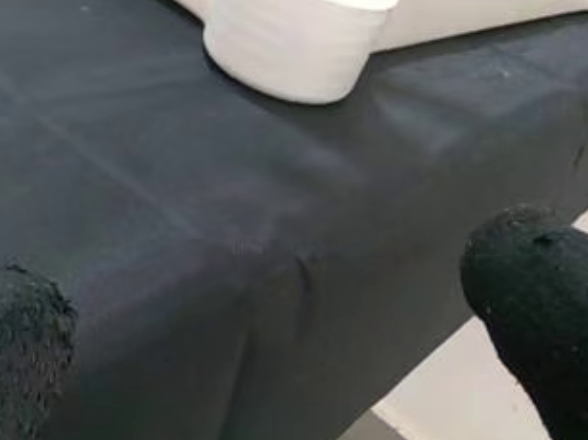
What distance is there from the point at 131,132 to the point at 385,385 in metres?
0.131

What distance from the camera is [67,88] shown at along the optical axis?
0.205 meters

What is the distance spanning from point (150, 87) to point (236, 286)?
78 millimetres

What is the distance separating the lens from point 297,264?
18.9cm

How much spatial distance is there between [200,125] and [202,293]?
2.58 inches

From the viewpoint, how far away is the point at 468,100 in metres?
0.295

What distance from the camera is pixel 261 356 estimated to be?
186 mm

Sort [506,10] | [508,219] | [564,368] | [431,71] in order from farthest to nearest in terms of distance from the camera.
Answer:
[506,10] → [431,71] → [508,219] → [564,368]

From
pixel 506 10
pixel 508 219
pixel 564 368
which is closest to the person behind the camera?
pixel 564 368

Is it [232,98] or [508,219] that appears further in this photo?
[232,98]

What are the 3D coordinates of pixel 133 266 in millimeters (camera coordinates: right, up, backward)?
(-33, -10, -158)

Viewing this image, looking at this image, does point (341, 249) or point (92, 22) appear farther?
point (92, 22)

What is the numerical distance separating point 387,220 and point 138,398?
0.323 ft

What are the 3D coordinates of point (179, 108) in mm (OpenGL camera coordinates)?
(-33, 32, -217)

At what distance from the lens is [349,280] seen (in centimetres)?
21.0

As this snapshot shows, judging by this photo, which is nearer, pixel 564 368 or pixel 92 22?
pixel 564 368

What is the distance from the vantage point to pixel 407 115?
265 mm

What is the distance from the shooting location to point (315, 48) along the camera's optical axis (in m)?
0.233

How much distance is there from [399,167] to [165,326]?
0.348 ft

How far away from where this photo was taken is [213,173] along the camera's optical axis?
0.196 m

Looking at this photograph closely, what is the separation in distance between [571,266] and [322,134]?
0.153m

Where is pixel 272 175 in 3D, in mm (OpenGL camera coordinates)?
(-6, 12, -205)

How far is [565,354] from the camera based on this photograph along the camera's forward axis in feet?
0.271
